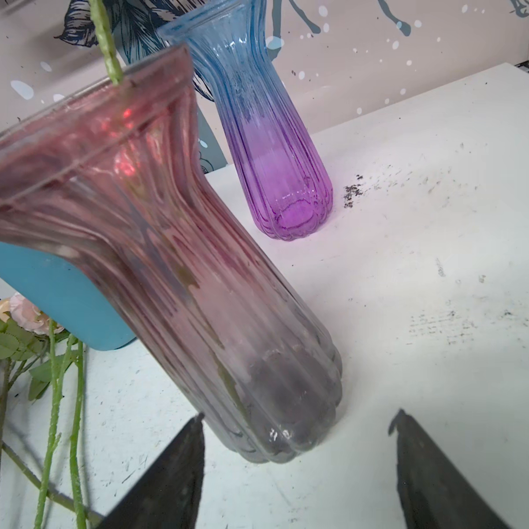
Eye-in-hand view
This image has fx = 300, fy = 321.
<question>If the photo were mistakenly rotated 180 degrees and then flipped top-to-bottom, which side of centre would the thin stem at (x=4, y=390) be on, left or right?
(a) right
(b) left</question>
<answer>(a) right</answer>
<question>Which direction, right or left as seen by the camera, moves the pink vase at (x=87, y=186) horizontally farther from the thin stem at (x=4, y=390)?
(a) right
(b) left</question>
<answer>(a) right</answer>
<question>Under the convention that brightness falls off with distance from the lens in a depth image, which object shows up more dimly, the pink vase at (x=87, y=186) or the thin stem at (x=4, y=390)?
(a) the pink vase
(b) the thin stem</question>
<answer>(b) the thin stem</answer>
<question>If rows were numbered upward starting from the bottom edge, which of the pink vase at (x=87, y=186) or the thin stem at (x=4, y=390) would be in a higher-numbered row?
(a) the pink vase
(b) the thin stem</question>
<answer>(a) the pink vase</answer>
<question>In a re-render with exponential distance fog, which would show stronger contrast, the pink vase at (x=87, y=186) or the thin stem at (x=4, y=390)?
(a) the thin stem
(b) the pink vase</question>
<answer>(b) the pink vase</answer>
